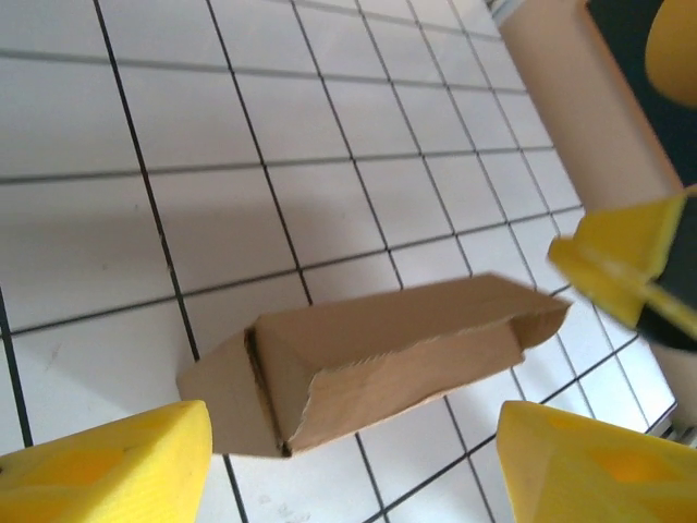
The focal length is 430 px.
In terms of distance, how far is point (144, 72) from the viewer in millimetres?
353

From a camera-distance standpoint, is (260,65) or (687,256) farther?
(260,65)

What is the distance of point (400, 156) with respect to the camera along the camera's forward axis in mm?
477

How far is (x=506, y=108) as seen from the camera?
630mm

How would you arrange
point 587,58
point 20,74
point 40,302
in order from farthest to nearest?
1. point 587,58
2. point 20,74
3. point 40,302

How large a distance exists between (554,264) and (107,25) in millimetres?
388

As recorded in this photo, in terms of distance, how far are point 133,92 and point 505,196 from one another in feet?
1.423

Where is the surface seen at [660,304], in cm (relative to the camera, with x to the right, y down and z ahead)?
(12.7, 1.6, 17.2)

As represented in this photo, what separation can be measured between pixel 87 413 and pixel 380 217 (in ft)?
0.955

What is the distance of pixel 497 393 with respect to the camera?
42.7 cm

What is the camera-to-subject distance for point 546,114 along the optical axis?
2.291ft

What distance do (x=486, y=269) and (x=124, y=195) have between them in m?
0.367

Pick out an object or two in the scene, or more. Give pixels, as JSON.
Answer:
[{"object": "box", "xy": [381, 361]}]

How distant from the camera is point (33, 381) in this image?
0.818ft

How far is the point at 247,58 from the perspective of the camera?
16.31 inches

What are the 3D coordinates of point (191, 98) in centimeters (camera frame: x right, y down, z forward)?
(-13.3, -14.2, 36.8)

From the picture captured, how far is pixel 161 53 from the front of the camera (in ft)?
1.206

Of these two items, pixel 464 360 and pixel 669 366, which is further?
pixel 669 366
